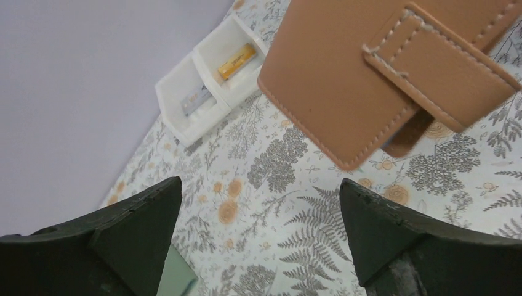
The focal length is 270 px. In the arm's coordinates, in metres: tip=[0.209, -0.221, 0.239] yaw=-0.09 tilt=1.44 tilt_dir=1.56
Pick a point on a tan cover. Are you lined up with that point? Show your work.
Tan cover: pixel (377, 66)
Spot straight below the gripper: (355, 251)
Offset right in the picture ~ 0.074 m
Offset up in the picture ~ 0.011 m
Picture right, in the arm's axes = (cos(yaw), sin(yaw)) = (cos(-0.09), sin(-0.09)) = (0.996, -0.090)
Picture up, in the arm's axes = (-sin(yaw), cos(yaw)) = (0.090, 0.996)
Move = offset right * picture right + offset up * picture up = 0.074 * (0.996, -0.090) + 0.011 * (0.090, 0.996) = (0.075, 0.004) m
New position = tip + move = (0.209, -0.221) + (0.075, 0.004) = (0.284, -0.217) m
Distance to move = sqrt(0.075**2 + 0.004**2) = 0.075 m
Lined up (within 0.02 m)? 0.075 >= 0.02, so no
